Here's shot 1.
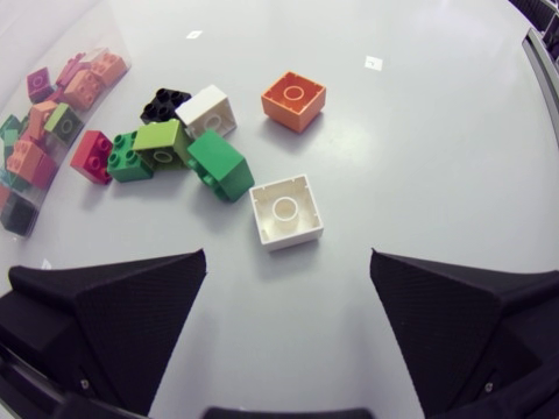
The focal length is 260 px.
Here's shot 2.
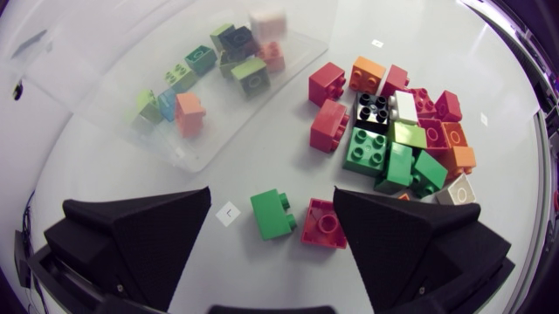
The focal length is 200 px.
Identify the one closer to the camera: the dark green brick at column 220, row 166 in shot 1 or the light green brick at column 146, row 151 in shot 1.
dark green brick

